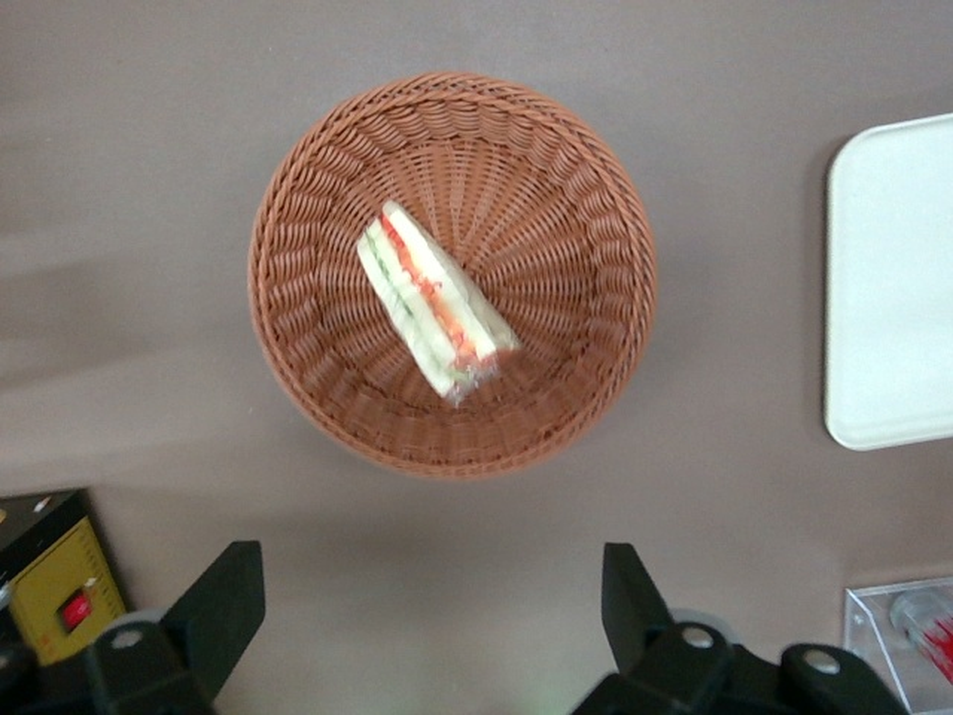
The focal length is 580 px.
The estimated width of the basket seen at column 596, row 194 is 286 millimeters.
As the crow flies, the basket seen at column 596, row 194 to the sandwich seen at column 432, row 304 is 142 millimeters.
